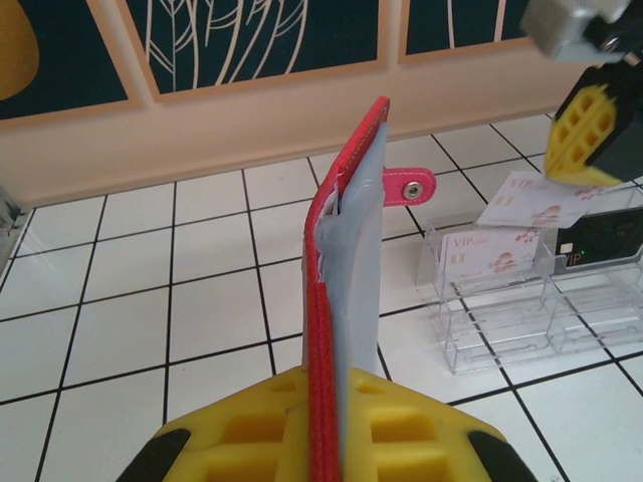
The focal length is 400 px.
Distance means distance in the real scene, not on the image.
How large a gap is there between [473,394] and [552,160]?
0.202 meters

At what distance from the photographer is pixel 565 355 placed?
0.357 metres

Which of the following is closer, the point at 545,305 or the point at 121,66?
the point at 545,305

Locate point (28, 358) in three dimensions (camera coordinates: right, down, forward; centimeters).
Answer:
(-29.1, 11.6, 39.3)

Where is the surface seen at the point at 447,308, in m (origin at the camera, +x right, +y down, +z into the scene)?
(0.129, 0.066, 0.400)

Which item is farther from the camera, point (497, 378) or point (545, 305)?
point (545, 305)

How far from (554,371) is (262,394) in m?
0.359

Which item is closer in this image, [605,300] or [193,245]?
[605,300]

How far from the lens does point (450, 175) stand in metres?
0.551

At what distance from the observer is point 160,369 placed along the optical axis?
0.376 m

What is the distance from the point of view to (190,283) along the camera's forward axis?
0.447 m

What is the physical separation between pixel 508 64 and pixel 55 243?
70.4cm

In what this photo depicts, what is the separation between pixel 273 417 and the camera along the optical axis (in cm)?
7.1

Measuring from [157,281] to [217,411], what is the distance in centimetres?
41.6

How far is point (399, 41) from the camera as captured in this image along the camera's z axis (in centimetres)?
55.6

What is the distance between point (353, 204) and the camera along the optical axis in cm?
10.7

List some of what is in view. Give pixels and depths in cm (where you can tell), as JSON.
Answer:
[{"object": "red card holder", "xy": [347, 261]}, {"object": "pale credit card", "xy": [532, 207], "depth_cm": 29.8}, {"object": "shiny metal snap", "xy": [410, 187], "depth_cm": 17.0}]

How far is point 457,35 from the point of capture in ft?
1.866
